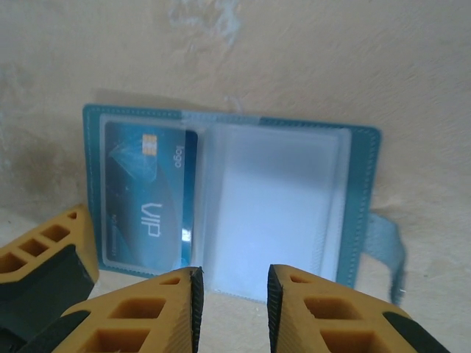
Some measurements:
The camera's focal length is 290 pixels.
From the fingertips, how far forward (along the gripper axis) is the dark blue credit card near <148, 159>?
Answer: 79 mm
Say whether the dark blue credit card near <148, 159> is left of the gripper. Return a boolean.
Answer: true
